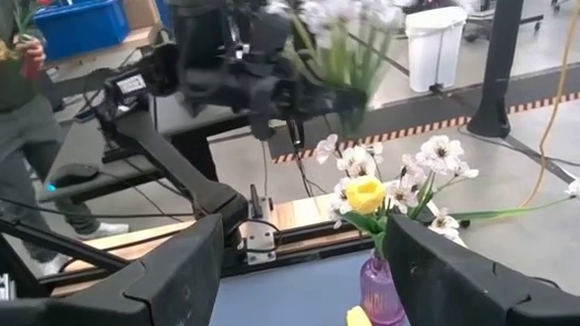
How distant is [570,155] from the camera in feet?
7.01

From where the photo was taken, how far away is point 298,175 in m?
2.19

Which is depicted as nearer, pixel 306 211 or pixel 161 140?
pixel 161 140

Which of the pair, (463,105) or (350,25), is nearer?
(350,25)

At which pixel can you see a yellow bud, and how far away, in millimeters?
(365, 195), 309 millimeters

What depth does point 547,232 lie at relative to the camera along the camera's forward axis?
1682 millimetres

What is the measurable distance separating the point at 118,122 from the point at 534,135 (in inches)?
101.62

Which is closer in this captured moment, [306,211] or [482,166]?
[306,211]

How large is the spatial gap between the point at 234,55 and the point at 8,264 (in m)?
0.52

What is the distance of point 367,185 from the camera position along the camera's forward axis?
1.024ft

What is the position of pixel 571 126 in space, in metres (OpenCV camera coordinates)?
(1.833, -0.237, 2.396)

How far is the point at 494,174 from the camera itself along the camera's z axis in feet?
6.89

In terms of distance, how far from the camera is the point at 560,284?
144.4 centimetres

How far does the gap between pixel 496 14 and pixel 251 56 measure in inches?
90.79

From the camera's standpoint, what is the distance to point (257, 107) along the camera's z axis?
334mm

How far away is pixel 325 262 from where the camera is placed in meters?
0.64

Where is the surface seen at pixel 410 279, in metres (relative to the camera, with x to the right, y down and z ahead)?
(0.032, 0.031, 0.096)

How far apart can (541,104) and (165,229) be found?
2.91 meters
